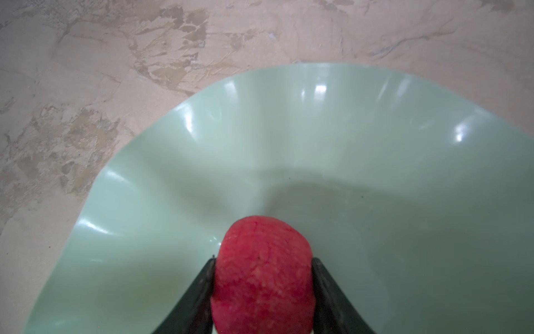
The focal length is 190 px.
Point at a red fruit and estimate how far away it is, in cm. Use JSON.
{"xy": [262, 298], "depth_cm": 7.2}
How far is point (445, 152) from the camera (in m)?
0.084
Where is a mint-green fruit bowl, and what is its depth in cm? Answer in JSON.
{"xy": [351, 151], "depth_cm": 10.6}
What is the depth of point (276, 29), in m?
0.191
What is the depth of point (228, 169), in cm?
12.3
